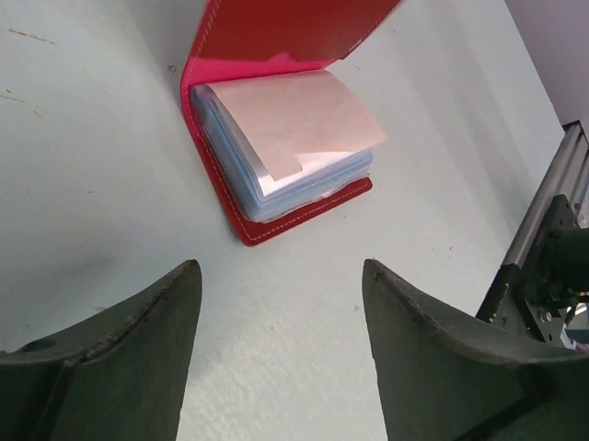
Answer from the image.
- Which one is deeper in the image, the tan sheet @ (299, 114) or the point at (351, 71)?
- the point at (351, 71)
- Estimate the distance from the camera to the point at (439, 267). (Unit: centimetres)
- 29.4 cm
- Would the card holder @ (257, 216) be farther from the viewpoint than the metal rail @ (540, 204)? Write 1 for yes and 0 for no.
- 0
